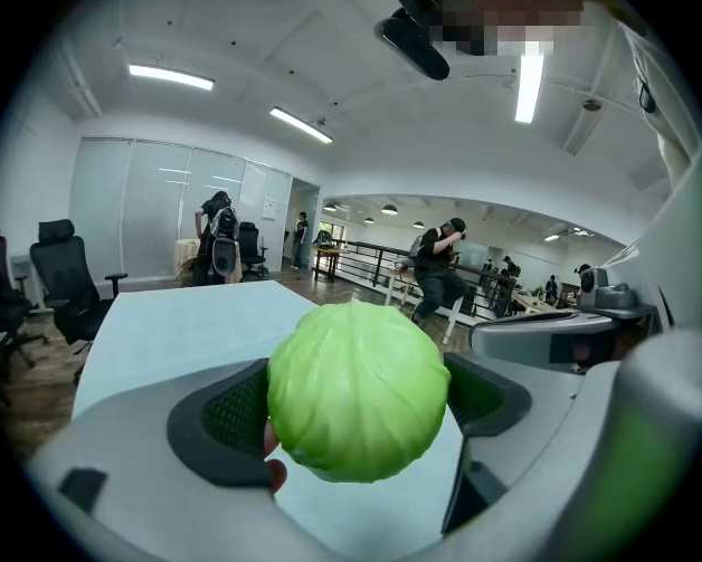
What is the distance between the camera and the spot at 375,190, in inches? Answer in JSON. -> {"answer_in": 129.1}
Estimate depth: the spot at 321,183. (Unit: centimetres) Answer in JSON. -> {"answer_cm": 390.8}
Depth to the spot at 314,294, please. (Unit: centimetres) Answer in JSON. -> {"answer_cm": 284.2}
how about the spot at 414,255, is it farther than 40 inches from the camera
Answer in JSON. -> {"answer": true}
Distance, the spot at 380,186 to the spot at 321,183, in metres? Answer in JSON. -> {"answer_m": 1.623}
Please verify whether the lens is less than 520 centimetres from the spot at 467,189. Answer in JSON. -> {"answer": true}
